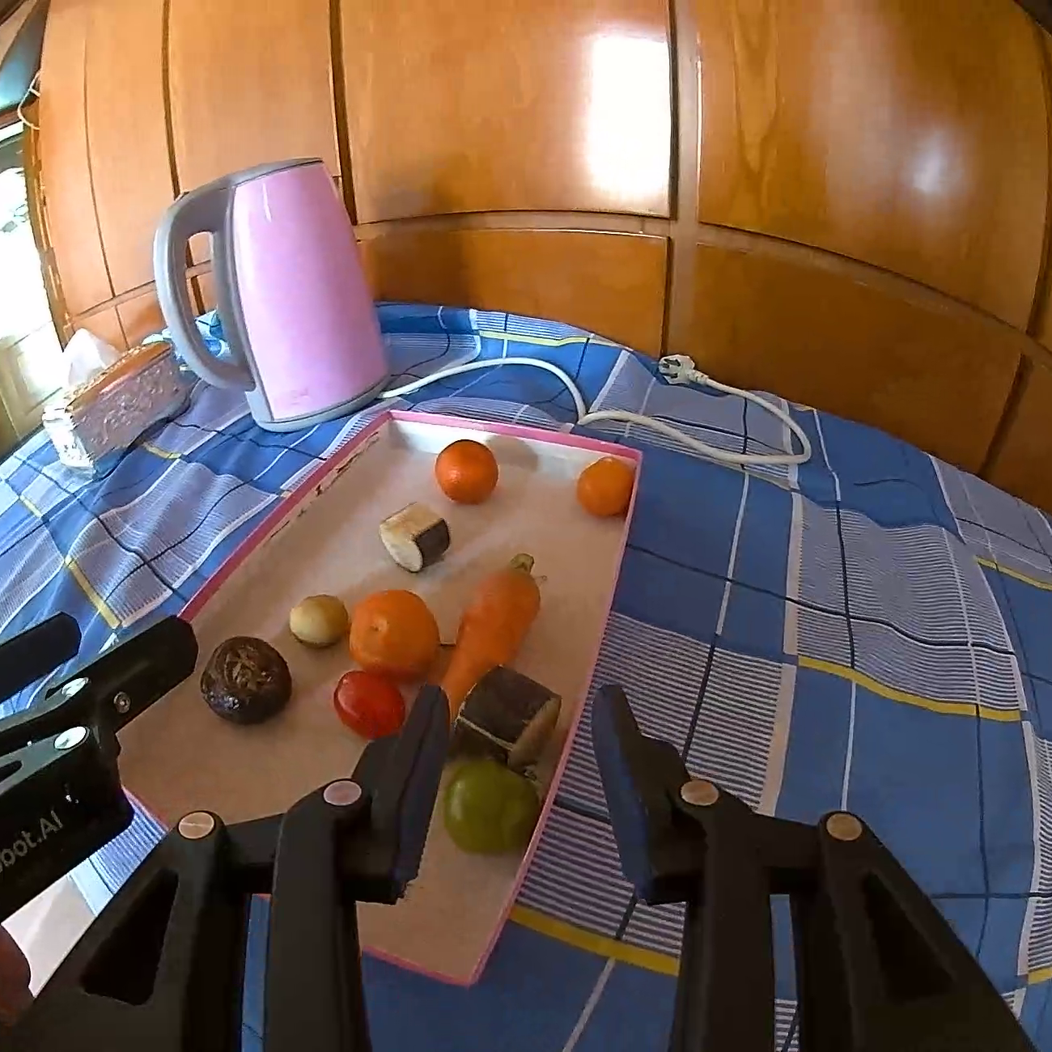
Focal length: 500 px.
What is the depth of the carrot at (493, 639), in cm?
21.4
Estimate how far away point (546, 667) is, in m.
0.220
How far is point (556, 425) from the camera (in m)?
0.350
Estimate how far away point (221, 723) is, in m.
0.191
